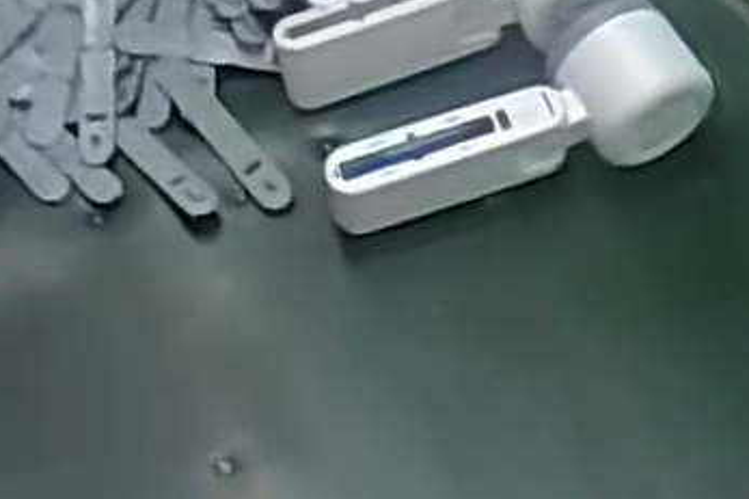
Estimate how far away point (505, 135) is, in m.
0.561
